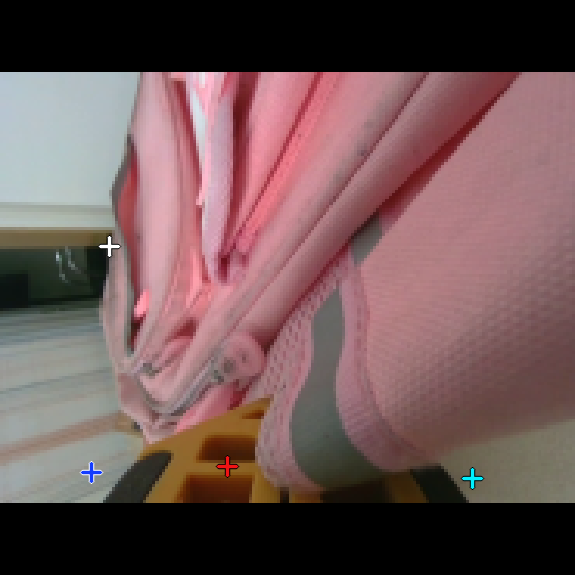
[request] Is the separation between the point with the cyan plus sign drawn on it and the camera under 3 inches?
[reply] Nope.
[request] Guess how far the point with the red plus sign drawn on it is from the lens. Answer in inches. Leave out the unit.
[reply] 2.4
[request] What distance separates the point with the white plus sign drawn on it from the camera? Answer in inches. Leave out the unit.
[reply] 27.4
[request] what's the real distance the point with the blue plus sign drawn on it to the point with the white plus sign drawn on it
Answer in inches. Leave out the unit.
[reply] 17.5
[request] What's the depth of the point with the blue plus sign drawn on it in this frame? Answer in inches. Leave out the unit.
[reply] 26.7
